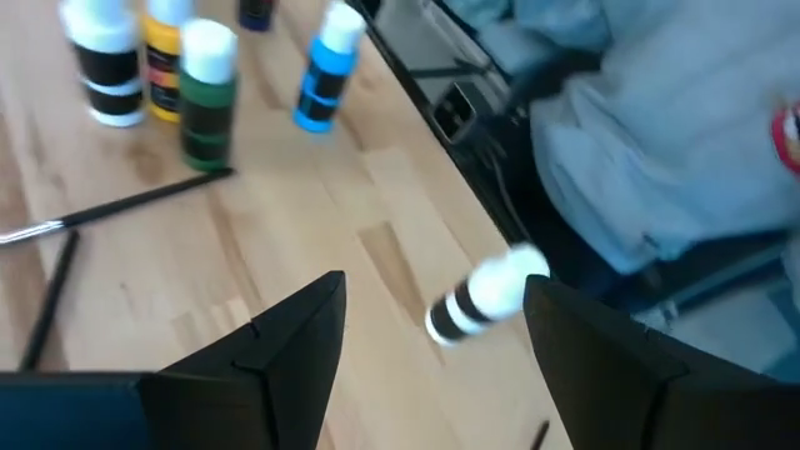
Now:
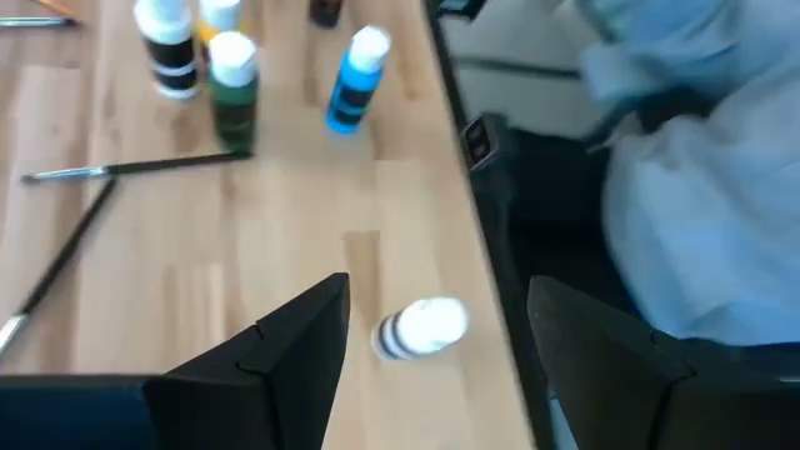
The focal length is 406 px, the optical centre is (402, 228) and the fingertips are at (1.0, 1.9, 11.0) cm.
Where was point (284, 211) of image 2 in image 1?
[286, 224]
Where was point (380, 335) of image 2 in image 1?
[434, 317]
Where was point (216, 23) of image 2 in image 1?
[172, 18]
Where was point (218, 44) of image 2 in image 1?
[191, 33]
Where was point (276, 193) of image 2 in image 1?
[271, 206]
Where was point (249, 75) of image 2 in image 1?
[230, 69]
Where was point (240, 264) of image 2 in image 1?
[260, 291]
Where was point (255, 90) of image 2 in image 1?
[233, 89]
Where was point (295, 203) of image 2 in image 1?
[296, 212]
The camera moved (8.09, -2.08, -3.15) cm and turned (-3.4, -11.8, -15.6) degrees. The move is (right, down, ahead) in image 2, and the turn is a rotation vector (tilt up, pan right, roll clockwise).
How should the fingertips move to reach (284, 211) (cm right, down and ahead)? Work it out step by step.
Same point in image 1: (286, 224)
Lens distortion: small
Corrected for the turn = (286, 224) rotated by (3.4, 11.8, 15.6) degrees = (380, 182)
Parallax in x = 380 - 284 = 96 px
Pixels from centre = 380 - 402 = -22 px
Depth = (focal length * move right - pixels from centre * move ahead) / parallax = (406 * 8.09 - (-22) * (-3.15)) / 96 = (3284.54 - 69.3) / 96 = 3215.24 / 96 = 33.5 cm
Right of the camera = (x - centre x) * depth / focal length = (284 - 402) * 33.5 / 406 = -9.7 cm
Down from the camera = (y - centre y) * depth / focal length = (211 - 228) * 33.5 / 406 = -1.4 cm
From the fingertips = (right, down, depth) - fingertips = (-9.7, -1.4, 33.5) - (1.0, 1.9, 11.0) = (-10.7, -3.3, 22.5) cm
Would the fingertips close on that exact spot? no
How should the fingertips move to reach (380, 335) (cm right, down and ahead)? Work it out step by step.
Same point in image 1: (434, 317)
Lens distortion: small
Corrected for the turn = (434, 317) rotated by (3.4, 11.8, 15.6) degrees = (496, 312)
Parallax in x = 496 - 380 = 116 px
Pixels from centre = 496 - 402 = 94 px
Depth = (focal length * move right - pixels from centre * move ahead) / parallax = (406 * 8.09 - 94 * (-3.15)) / 116 = (3284.54 - (-296.1)) / 116 = 3580.64 / 116 = 30.9 cm
Right of the camera = (x - centre x) * depth / focal length = (380 - 402) * 30.9 / 406 = -1.7 cm
Down from the camera = (y - centre y) * depth / focal length = (335 - 228) * 30.9 / 406 = 8.1 cm
From the fingertips = (right, down, depth) - fingertips = (-1.7, 8.1, 30.9) - (1.0, 1.9, 11.0) = (-2.7, 6.2, 19.9) cm
Would the fingertips close on that exact spot? no
